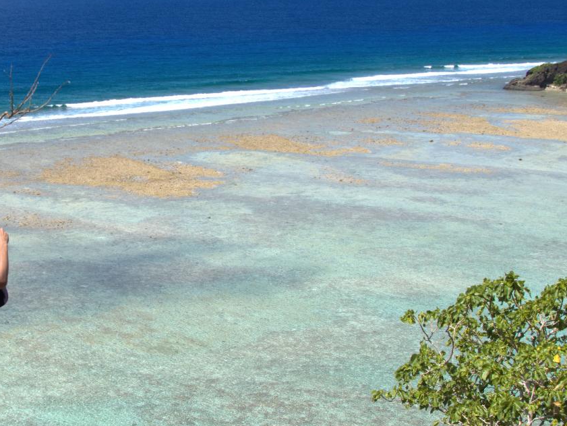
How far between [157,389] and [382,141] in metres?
16.7

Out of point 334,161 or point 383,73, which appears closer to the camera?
point 334,161

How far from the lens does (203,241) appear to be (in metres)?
15.5

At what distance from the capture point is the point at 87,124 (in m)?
30.5

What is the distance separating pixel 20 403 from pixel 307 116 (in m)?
22.6

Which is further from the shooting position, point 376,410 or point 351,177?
point 351,177

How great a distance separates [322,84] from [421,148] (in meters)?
21.0

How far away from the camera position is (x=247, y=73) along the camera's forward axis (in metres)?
48.7

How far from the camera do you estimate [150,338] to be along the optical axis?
1132cm

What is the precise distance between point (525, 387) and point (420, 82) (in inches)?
1598

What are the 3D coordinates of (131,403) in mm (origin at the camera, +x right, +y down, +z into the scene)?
(-1479, 1845, 9586)

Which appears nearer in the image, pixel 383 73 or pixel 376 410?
pixel 376 410

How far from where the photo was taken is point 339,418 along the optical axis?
9.31m

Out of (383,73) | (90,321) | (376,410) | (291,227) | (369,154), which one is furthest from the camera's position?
(383,73)

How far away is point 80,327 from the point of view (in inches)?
458

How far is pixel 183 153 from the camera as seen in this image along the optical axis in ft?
78.6

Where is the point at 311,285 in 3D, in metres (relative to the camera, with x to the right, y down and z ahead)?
(0.37, 0.97, 13.32)

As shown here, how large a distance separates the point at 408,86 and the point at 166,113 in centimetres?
1348

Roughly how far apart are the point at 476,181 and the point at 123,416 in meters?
12.6

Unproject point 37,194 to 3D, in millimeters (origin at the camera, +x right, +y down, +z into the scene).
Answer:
(-4753, -365, 19074)

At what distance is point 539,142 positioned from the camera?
25546mm

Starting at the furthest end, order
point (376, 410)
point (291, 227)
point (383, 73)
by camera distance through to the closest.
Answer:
point (383, 73) → point (291, 227) → point (376, 410)

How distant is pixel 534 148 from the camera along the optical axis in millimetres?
24546
